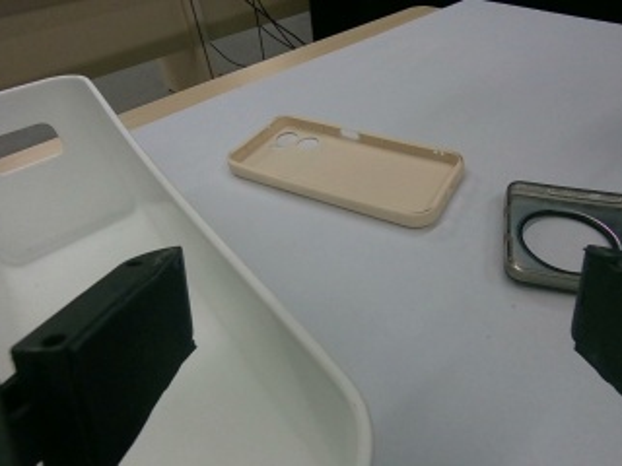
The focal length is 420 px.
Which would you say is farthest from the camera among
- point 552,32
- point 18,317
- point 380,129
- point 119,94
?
point 119,94

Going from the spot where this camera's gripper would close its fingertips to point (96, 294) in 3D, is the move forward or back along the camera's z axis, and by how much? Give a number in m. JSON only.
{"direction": "back", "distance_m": 0.036}

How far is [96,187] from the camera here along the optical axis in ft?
0.92

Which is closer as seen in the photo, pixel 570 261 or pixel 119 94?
pixel 570 261

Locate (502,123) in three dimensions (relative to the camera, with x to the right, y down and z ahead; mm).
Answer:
(160, -92, 338)

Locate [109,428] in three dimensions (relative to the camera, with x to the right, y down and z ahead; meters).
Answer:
(-0.031, 0.030, 0.067)

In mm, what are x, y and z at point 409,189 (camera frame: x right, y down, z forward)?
(69, -30, 288)

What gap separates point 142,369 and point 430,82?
40.5cm

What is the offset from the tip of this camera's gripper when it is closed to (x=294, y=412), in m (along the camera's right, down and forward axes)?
(-0.026, 0.065, 0.058)

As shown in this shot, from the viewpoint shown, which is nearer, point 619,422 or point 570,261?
point 619,422

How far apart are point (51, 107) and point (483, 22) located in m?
0.50

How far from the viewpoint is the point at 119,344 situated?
2.74 inches

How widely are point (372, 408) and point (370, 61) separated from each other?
397 millimetres

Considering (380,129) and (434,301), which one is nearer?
(434,301)

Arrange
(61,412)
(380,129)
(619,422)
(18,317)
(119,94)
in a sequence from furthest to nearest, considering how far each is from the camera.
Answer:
(119,94), (380,129), (18,317), (619,422), (61,412)

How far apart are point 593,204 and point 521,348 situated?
12.5cm

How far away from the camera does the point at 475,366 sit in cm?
18.5

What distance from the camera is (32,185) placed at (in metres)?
0.26

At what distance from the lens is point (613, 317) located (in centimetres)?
7.6

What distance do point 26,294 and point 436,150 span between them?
27.8 cm

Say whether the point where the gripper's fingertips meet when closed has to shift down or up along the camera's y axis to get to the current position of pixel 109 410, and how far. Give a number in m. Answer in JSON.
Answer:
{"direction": "down", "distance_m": 0.021}

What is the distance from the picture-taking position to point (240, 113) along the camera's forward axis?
0.41 meters

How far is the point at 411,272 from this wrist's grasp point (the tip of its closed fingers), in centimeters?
12.7

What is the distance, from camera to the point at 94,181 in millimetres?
279

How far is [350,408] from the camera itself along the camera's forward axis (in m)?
0.09

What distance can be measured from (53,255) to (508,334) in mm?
272

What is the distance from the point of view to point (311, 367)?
10.3cm
